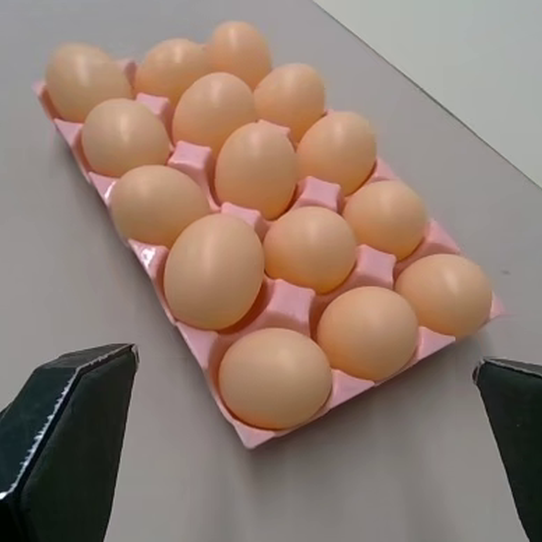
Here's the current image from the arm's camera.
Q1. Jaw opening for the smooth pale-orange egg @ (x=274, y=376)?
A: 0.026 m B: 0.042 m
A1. B

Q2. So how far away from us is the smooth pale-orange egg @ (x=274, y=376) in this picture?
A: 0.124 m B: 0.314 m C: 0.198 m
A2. C

